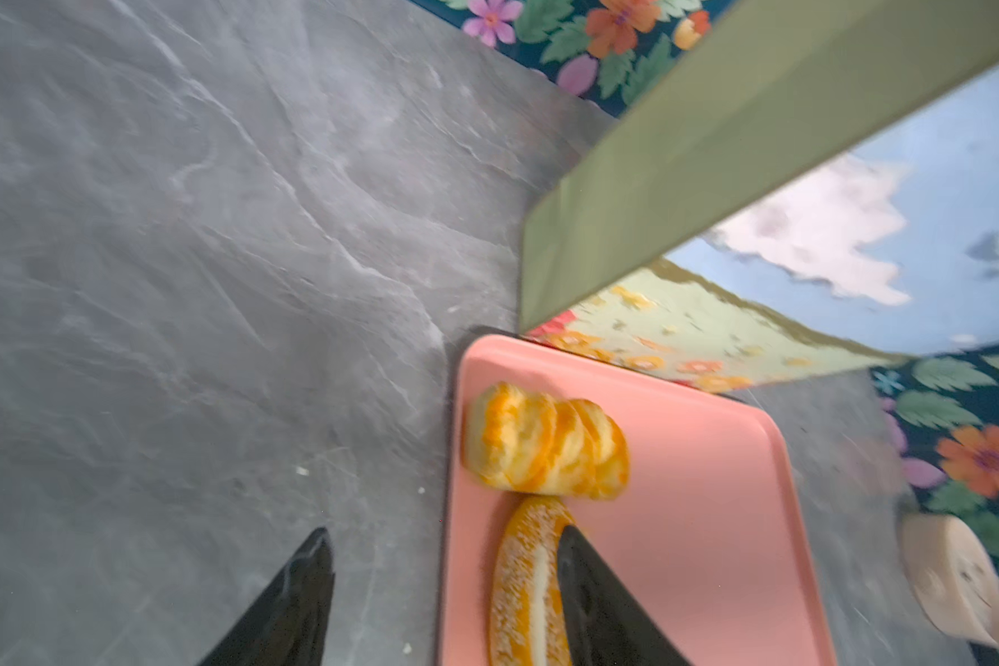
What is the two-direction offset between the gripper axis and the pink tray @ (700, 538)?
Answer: right 21.3 centimetres, down 19.6 centimetres
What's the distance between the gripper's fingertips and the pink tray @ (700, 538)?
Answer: ~32.3 centimetres
